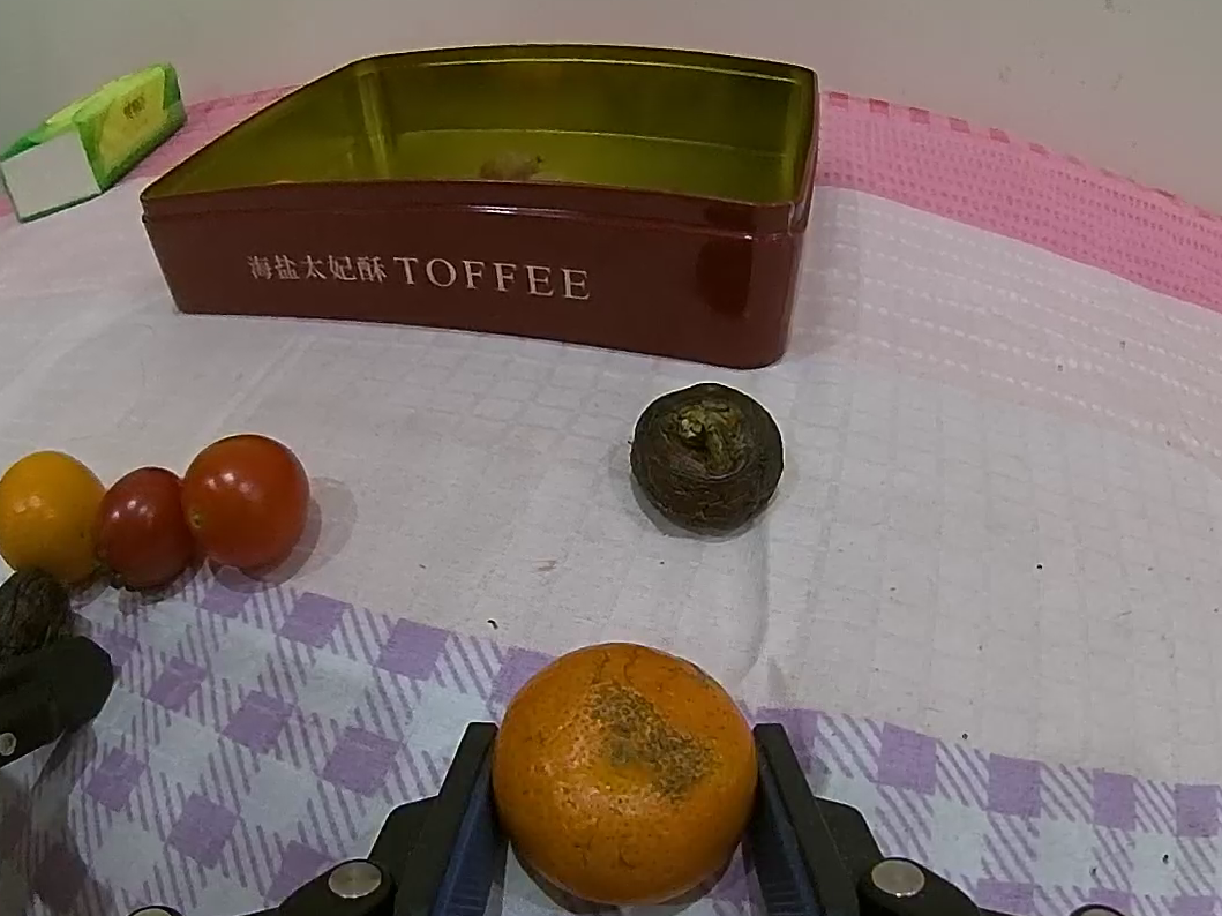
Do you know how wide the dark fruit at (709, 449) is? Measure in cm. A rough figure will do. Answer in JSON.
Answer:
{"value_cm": 3}
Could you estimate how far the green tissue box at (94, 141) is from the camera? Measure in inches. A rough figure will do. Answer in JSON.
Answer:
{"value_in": 12}
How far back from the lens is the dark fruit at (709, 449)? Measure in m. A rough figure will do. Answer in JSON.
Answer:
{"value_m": 0.15}
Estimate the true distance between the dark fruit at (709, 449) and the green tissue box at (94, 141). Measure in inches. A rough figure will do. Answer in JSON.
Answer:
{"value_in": 19}
